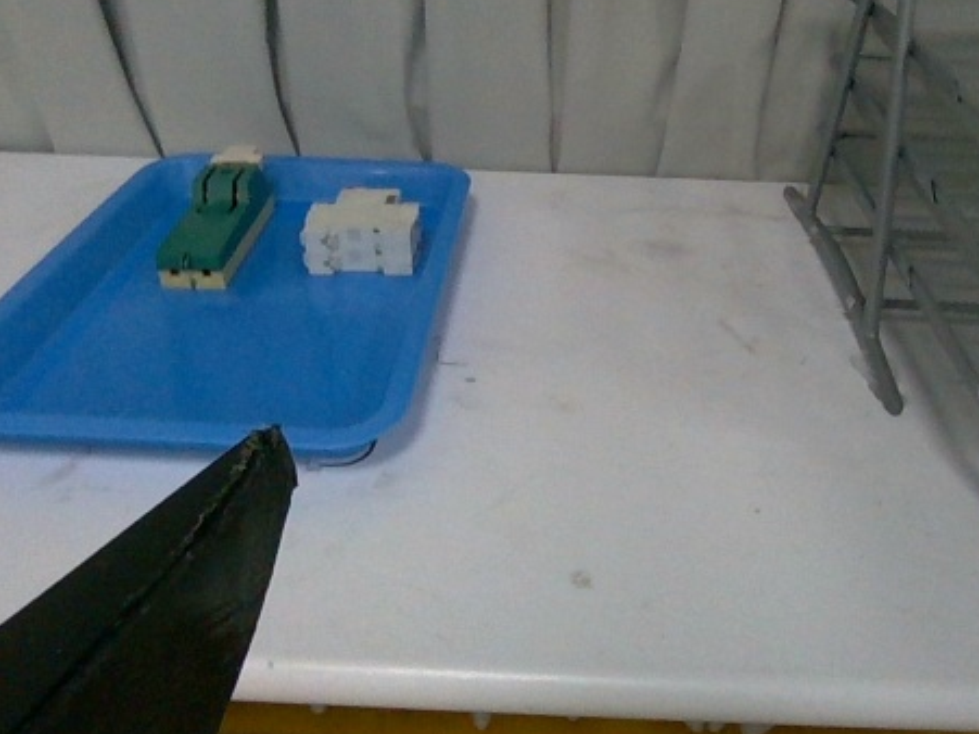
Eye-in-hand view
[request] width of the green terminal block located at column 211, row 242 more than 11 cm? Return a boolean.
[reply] False
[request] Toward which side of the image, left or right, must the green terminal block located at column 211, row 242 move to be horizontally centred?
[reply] right
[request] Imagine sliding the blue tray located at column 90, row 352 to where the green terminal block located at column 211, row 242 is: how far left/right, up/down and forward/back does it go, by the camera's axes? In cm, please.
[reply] right by 5.2, up by 6.9, forward by 6.2
